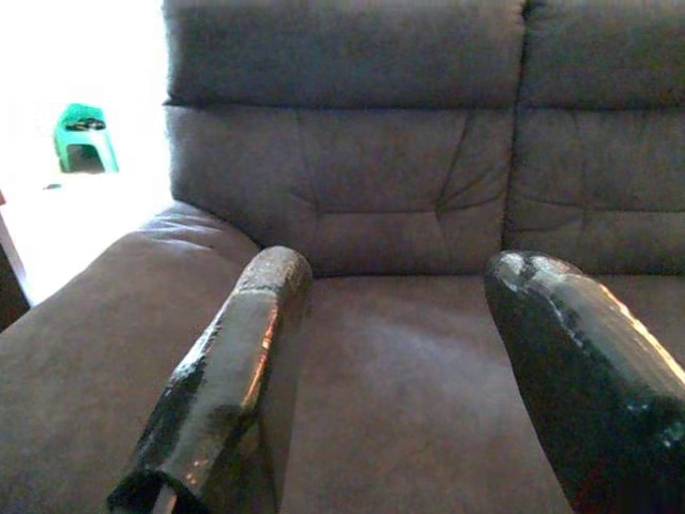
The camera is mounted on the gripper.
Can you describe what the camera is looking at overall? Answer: The view shows a padded sofa with a dark greyish-brown covering, seen from the front. Two dark, shiny gripper fingers reach in from the bottom of the picture. Behind the sofa on the left is a very bright area with a small green stool.
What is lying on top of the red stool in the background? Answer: The stool is green, not red, and something dark is lying on it.
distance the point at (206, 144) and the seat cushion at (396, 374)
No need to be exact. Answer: About 519 mm
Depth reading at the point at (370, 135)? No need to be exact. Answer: About 784 mm
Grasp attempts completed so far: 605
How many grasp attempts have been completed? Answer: 605 grasp attempts
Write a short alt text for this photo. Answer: Two dark gripper fingers in front of an empty greyish-brown sofa, with a stool in the bright background.
